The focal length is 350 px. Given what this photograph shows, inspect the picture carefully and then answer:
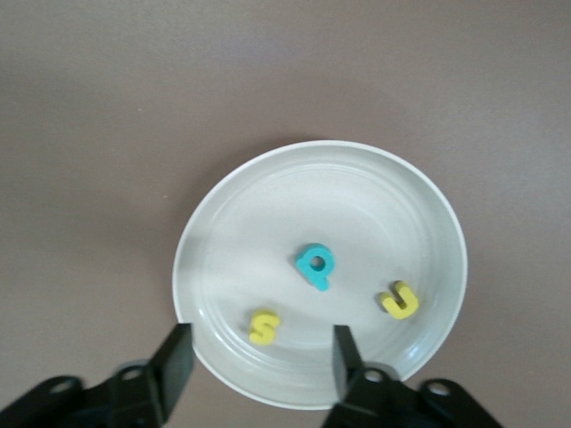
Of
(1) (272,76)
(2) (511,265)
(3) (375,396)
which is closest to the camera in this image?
(3) (375,396)

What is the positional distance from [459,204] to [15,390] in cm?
36.8

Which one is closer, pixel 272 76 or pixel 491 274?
pixel 272 76

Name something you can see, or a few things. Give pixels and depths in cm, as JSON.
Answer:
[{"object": "beige plate", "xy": [267, 188], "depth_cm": 23.1}]

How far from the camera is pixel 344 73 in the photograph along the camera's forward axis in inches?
8.68

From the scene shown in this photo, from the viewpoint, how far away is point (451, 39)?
8.62 inches

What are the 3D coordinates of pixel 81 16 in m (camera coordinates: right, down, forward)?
(-0.122, -0.118, 0.202)

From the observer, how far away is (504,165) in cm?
24.4

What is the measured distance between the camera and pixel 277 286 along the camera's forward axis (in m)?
0.25

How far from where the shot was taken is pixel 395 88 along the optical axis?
22.5 cm

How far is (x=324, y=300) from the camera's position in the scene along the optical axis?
25.9 cm

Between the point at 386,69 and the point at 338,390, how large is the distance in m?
0.19

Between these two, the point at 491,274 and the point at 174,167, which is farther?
the point at 491,274

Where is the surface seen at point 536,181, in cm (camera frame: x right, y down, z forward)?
(18.1, -2.5, 24.9)

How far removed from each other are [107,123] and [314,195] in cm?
14.2

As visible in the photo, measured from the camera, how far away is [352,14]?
0.21 meters

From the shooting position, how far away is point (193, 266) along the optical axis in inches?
9.26

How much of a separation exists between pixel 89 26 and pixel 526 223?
32.5cm
